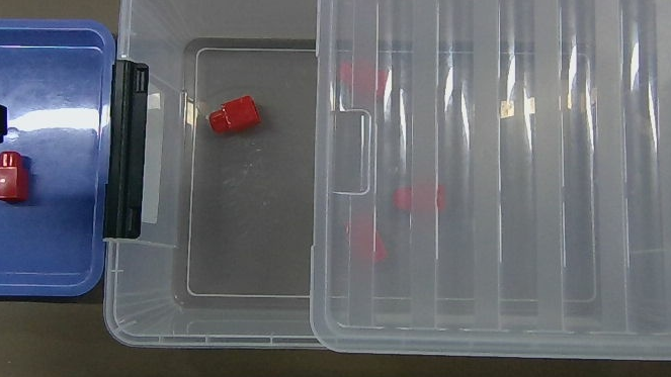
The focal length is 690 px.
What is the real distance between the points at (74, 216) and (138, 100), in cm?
22.5
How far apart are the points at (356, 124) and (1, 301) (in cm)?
48.2
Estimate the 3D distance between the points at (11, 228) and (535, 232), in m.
0.61
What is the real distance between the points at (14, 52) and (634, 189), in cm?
74.2
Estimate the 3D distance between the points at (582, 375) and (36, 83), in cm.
75.9
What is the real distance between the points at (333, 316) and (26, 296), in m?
0.40
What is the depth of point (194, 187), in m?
0.85
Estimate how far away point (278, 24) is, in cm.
88.0
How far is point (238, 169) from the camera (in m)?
0.85
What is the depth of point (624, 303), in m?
0.67
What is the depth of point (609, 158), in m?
0.68
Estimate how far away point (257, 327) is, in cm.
83.9
